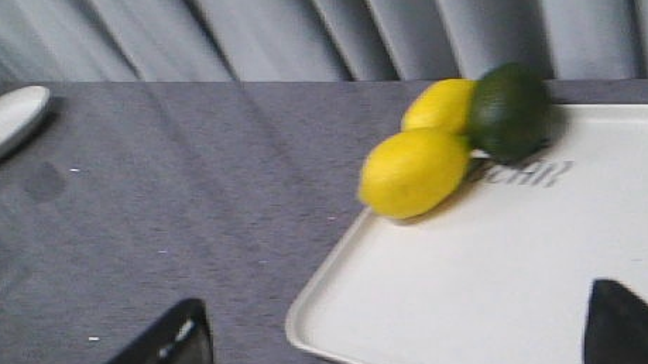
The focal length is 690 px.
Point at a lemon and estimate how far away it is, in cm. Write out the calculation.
Position in the image: (417, 167)
Edges: (362, 173), (463, 173)
Span in pixels = 463 − 362 = 101 px
True span ≈ 7.8 cm
Depth = focal length × true span ÷ span in pixels = 690 × 7.8 ÷ 101 = 53.3 cm
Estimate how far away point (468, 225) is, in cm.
51.6
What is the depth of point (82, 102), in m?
1.058
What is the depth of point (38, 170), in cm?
91.3
